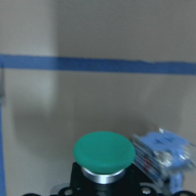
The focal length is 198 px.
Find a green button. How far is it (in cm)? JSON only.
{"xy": [104, 151], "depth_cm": 12.6}
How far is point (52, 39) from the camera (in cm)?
15.9
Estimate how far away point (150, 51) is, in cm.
16.4
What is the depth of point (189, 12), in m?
0.158
